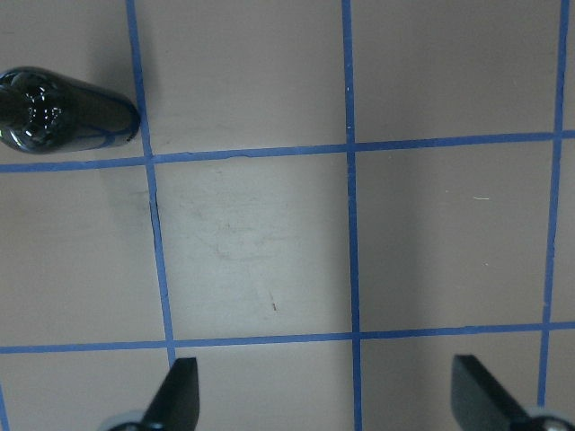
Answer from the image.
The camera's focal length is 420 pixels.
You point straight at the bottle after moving 0.20 m to the left and 0.12 m up.
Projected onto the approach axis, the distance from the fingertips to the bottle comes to 0.19 m.
